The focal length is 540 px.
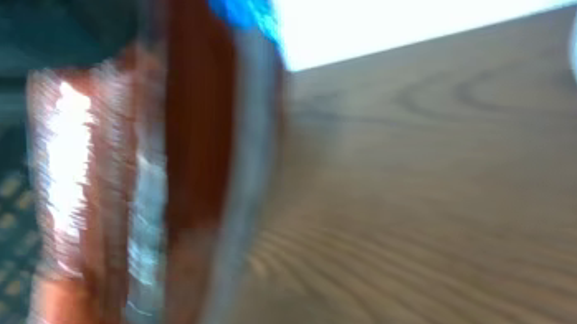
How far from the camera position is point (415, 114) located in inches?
22.21

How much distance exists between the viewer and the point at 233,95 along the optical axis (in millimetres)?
91

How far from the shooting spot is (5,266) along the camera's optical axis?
50.0 cm

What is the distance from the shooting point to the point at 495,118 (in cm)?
46.9

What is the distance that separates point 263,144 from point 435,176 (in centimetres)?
39.3

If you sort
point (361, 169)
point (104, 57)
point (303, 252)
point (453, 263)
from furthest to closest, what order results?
1. point (361, 169)
2. point (303, 252)
3. point (453, 263)
4. point (104, 57)

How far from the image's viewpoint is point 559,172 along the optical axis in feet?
1.232

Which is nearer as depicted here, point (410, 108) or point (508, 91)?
point (508, 91)

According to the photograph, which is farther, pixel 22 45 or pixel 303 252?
pixel 303 252

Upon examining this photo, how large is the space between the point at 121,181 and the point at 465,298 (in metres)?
0.315

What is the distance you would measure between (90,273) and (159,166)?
0.068 ft

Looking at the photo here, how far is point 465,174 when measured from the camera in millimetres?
442

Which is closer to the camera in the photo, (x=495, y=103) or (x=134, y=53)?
(x=134, y=53)

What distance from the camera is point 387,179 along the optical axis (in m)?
0.514

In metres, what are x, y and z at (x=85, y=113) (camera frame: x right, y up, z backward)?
(-0.031, 0.007, -0.083)

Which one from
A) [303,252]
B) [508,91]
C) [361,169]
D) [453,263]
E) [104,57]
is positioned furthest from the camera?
[361,169]

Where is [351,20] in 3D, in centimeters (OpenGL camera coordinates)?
(8.5, 18.9, -74.2)

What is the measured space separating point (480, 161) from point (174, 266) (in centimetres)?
39.8

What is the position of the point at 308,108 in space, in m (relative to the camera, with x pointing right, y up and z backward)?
(0.029, 0.076, -0.781)

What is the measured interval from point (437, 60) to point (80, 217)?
58.6 cm

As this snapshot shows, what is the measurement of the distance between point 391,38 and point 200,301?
0.666 metres

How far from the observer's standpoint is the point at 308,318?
17.49 inches

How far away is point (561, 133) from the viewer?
15.85 inches
